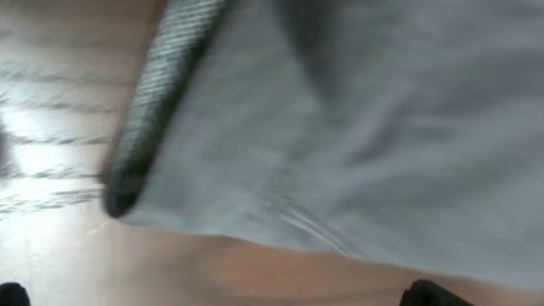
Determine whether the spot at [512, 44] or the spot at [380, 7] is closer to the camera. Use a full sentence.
Weighing the spot at [512, 44] against the spot at [380, 7] for camera distance, the nearer is the spot at [380, 7].
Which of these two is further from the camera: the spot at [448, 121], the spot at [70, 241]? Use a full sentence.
Between the spot at [448, 121] and the spot at [70, 241], the more distant from the lens is the spot at [448, 121].
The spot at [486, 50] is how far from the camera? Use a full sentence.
Seen from the camera, the spot at [486, 50] lies at a depth of 16.3 cm.
